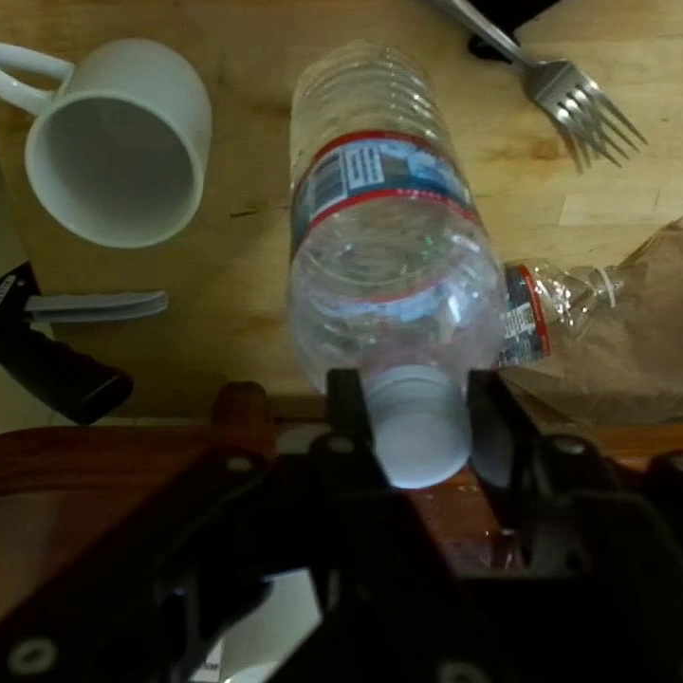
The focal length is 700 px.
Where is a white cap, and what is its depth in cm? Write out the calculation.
Location: (412, 395)
Opposite edges: (408, 366), (431, 485)
Size in pixels = sqrt((431 - 408)^2 + (485 - 366)^2) = 121 px
Real size: about 2.8 cm
Depth = focal length * real size / size in pixels = 700 * 2.8 / 121 = 16.2 cm
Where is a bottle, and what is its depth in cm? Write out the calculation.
Location: (395, 283)
Opposite edges: (291, 264), (499, 264)
Size in pixels = 499 - 291 = 208 px
Real size: about 5.7 cm
Depth = focal length * real size / size in pixels = 700 * 5.7 / 208 = 19.2 cm
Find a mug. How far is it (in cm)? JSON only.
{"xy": [120, 129], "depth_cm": 39.6}
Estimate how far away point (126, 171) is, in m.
0.382
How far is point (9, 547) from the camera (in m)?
0.435
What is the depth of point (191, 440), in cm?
40.0
